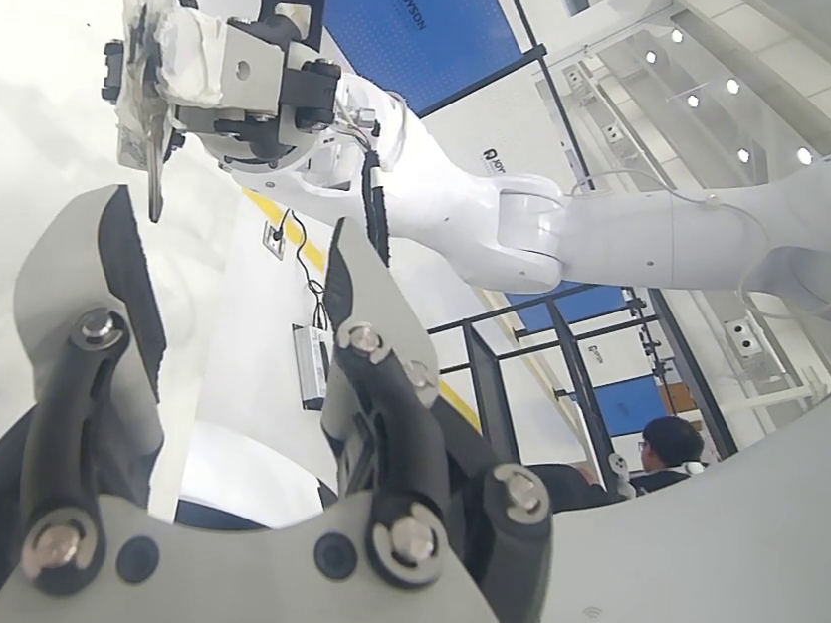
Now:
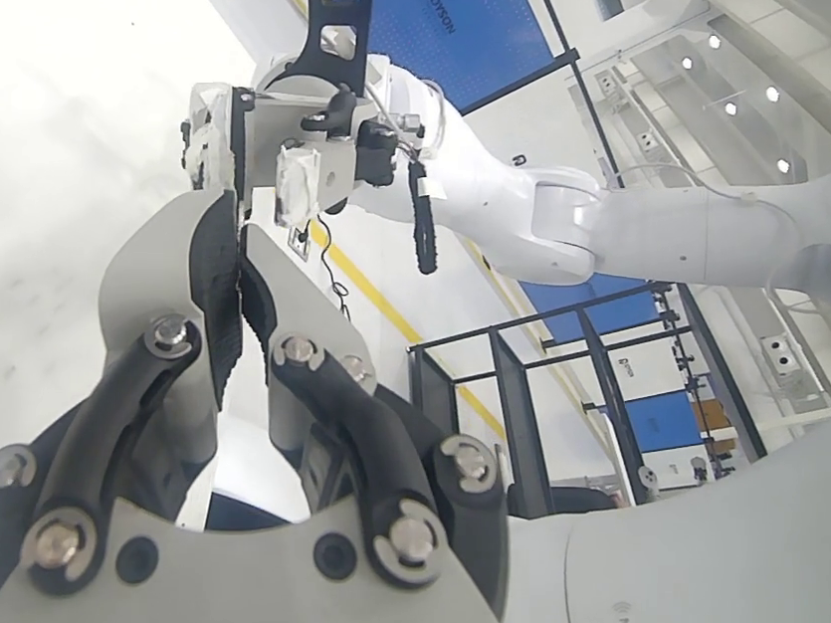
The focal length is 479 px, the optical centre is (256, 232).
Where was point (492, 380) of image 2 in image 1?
[466, 371]
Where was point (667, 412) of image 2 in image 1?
[635, 396]
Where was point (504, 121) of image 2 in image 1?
[474, 115]
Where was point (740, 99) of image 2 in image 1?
[702, 91]
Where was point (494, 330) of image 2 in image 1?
[467, 323]
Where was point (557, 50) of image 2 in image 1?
[525, 45]
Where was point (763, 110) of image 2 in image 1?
[724, 102]
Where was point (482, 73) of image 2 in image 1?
[452, 69]
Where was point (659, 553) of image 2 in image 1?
[630, 553]
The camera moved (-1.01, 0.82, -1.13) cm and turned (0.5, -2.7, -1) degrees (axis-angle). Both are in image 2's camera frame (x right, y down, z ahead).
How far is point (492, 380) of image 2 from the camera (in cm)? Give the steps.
Match in image 1: (466, 371)
Lens distortion: small
With the camera's turn undone = (466, 371) rotated by (-0.5, 2.7, 1) degrees = (492, 383)
Shift in y = 383 − 380 = 3 px, too small to triangulate
Estimated depth ≈ 316.2 cm
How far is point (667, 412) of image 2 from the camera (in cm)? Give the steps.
Match in image 1: (635, 396)
Lens distortion: too large to triangulate
Estimated depth ≈ 468.9 cm
